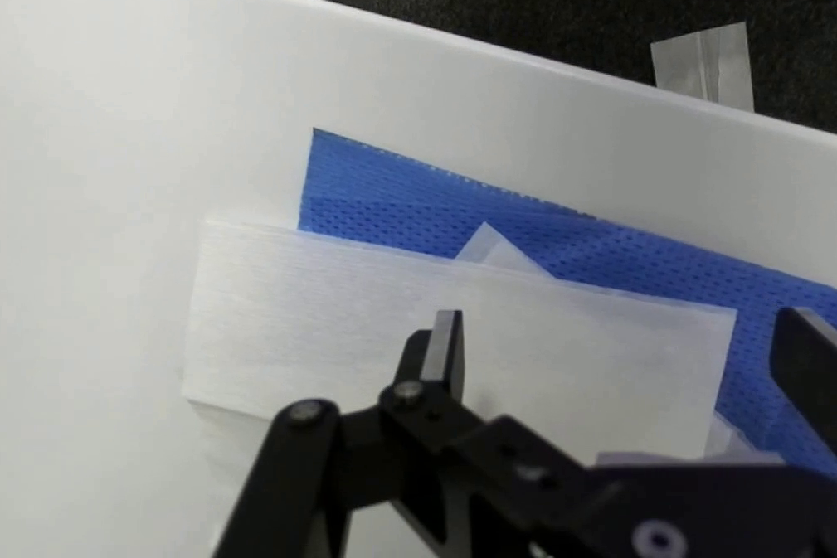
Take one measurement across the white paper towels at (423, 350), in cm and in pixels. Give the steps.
Actual size ~ 19.8 cm
Edges: (190, 309), (714, 403)
Size in the image = sqrt((714 - 190)**2 + (403 - 309)**2) = 532 px
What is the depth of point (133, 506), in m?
0.29
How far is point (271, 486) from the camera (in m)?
0.09
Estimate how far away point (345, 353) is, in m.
0.22
